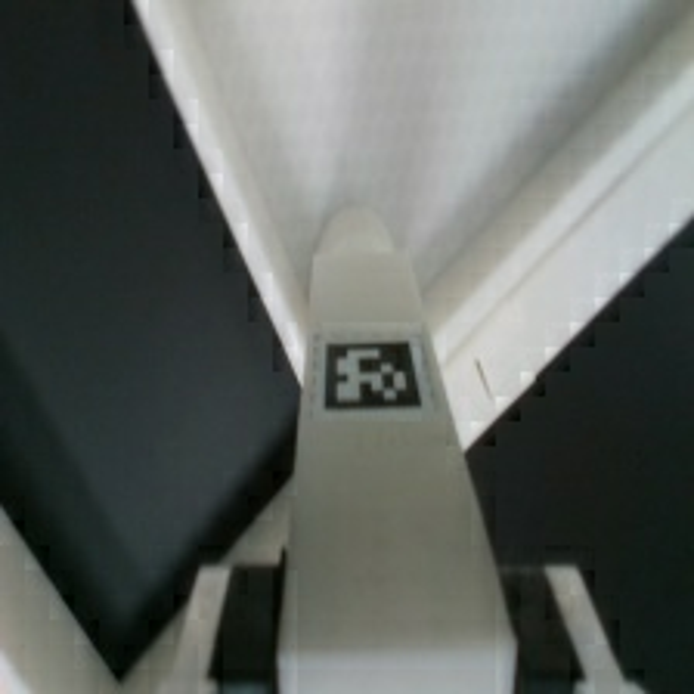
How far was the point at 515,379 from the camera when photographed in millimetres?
177

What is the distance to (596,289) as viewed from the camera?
0.562ft

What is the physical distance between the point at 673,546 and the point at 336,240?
186 millimetres

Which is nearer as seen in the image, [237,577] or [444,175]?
[237,577]

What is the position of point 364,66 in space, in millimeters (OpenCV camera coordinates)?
(4, -56, 179)

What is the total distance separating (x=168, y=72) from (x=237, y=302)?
0.06 m

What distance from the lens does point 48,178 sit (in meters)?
0.18

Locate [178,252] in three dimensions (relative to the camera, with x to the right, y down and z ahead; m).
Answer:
(-0.068, -0.020, 0.191)

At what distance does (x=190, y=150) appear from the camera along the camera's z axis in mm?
184

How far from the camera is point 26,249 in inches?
7.40

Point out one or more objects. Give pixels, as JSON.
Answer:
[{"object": "held leg", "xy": [373, 466]}]

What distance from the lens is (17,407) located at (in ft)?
0.66

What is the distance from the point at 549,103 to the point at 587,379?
7.2 centimetres

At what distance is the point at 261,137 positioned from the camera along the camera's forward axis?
0.18 metres

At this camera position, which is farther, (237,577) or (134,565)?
(134,565)

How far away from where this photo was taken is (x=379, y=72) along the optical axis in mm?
179

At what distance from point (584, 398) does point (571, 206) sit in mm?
67

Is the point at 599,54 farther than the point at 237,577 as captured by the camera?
Yes
